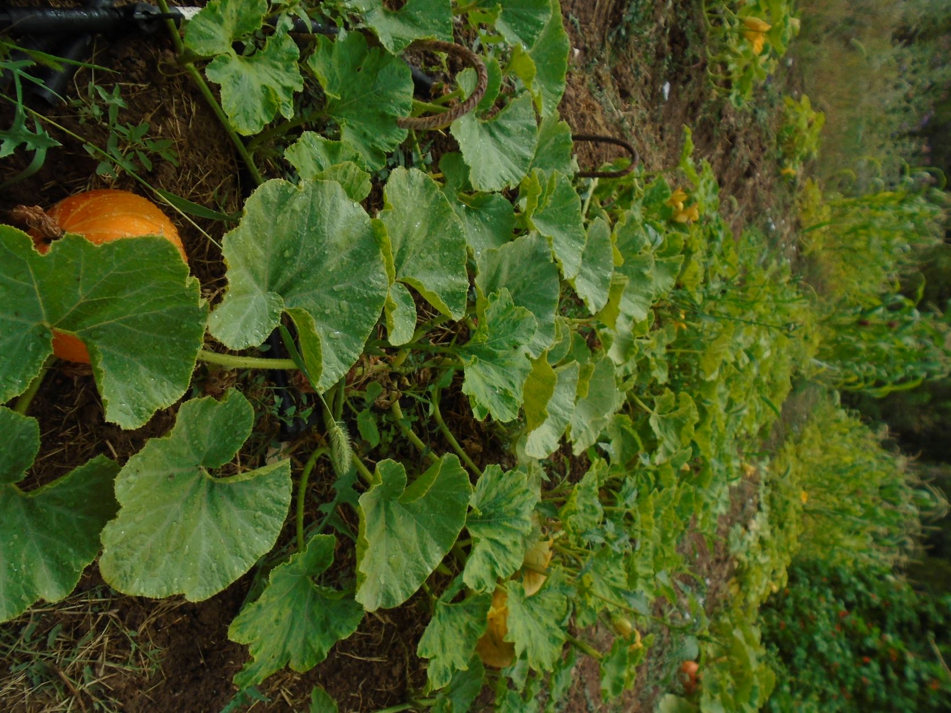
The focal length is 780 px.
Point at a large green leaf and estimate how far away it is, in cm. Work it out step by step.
Position in the image: (304, 273)
Endpoints: (284, 182), (324, 387)
Apparent size = √((324 − 284)² + (387 − 182)²) = 209 px
Real size ≈ 23.4 cm
Distance = focal length × real size ÷ apparent size = 780 × 23.4 ÷ 209 = 87.3 cm
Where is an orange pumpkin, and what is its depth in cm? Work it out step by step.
Position in the image: (100, 230)
Endpoints: (54, 353), (127, 192)
Apparent size = √((127 − 54)² + (353 − 192)²) = 177 px
Real size ≈ 19.4 cm
Distance = focal length × real size ÷ apparent size = 780 × 19.4 ÷ 177 = 85.5 cm
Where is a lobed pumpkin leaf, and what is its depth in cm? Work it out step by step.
Position in the image: (194, 507)
Endpoints: (135, 594), (253, 410)
Apparent size = √((253 − 135)² + (594 − 410)²) = 219 px
Real size ≈ 23.7 cm
Distance = focal length × real size ÷ apparent size = 780 × 23.7 ÷ 219 = 84.4 cm
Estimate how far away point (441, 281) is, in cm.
105.1
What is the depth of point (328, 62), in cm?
104.4
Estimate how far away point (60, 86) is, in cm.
89.4
